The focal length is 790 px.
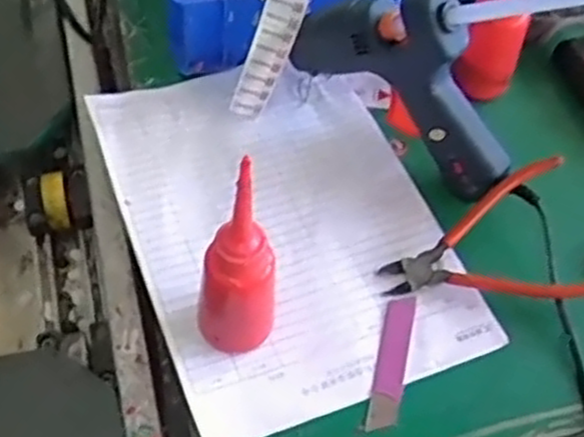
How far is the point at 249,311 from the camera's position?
46.8 centimetres

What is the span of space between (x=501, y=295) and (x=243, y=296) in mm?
184

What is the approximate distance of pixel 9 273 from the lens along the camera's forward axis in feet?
2.109

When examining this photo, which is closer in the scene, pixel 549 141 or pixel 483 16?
pixel 483 16

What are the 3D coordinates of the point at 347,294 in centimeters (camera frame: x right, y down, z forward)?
(3.8, 5.2, 54.1)

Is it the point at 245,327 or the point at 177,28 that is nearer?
the point at 245,327

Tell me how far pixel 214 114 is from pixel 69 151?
145 mm

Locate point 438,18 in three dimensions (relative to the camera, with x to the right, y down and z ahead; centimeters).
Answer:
(9.3, -12.8, 50.8)

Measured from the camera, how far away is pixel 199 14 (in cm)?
60.0

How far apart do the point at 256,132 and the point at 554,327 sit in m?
0.262

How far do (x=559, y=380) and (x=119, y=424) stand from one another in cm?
28.1

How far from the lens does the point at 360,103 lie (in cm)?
63.9

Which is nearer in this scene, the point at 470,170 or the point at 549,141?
the point at 470,170

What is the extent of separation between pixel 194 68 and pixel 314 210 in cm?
16.7

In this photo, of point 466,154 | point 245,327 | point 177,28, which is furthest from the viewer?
point 177,28

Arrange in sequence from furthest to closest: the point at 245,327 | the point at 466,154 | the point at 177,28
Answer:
the point at 177,28 > the point at 466,154 > the point at 245,327

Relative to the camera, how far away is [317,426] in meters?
0.481

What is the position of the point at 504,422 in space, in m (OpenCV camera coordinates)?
(0.130, 0.126, 0.490)

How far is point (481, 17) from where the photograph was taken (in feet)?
1.592

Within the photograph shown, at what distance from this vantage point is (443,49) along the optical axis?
20.13 inches

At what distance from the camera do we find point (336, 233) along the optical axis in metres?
0.565

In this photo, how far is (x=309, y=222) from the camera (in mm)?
567

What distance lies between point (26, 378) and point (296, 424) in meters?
0.172
